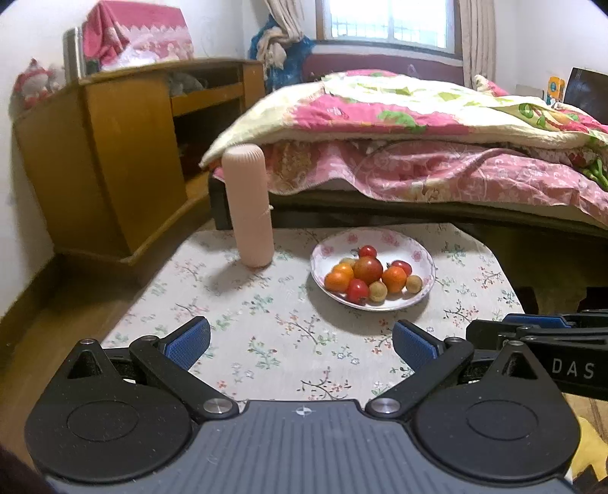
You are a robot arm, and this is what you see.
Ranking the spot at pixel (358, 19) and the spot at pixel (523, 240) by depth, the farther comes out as the spot at pixel (358, 19).
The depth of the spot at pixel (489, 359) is 79mm.
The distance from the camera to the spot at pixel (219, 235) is 524mm.
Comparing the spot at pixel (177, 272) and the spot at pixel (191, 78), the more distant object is the spot at pixel (191, 78).
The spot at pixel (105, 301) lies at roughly 747mm from the camera.
